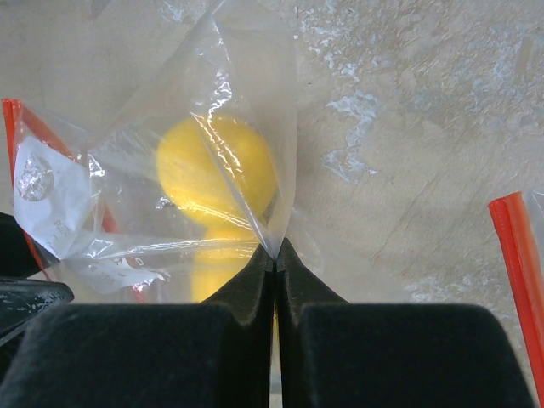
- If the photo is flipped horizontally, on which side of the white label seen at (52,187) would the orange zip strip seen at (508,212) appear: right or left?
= left
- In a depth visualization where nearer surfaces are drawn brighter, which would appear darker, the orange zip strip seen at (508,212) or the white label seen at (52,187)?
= the white label
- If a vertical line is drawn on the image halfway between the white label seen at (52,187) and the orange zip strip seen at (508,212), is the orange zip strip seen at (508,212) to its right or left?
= right
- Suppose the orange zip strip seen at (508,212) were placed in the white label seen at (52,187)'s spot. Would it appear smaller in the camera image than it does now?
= yes
